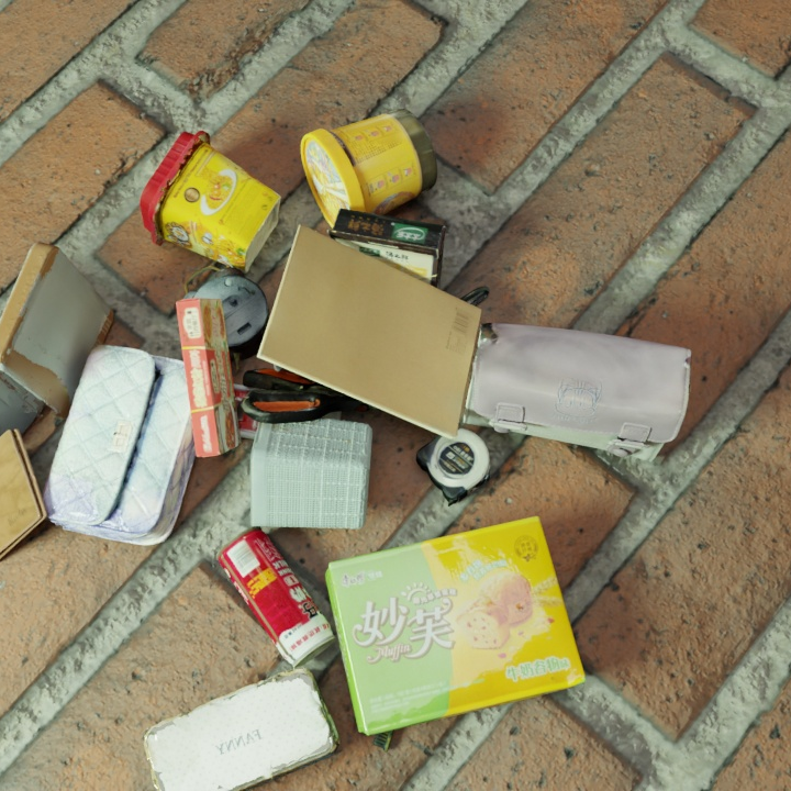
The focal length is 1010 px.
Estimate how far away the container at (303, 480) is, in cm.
98.2
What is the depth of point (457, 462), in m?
1.000
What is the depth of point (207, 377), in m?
0.987
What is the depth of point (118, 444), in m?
0.983
